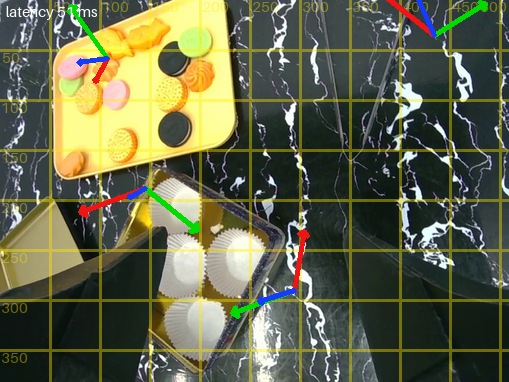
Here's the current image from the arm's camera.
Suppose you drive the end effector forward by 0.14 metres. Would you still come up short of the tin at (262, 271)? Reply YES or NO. NO.
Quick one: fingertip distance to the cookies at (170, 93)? Around 0.325 metres.
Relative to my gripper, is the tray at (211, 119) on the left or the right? Left.
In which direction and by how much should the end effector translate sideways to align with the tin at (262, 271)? 0.007 metres right.
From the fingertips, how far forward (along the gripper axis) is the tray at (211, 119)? Around 0.250 metres.
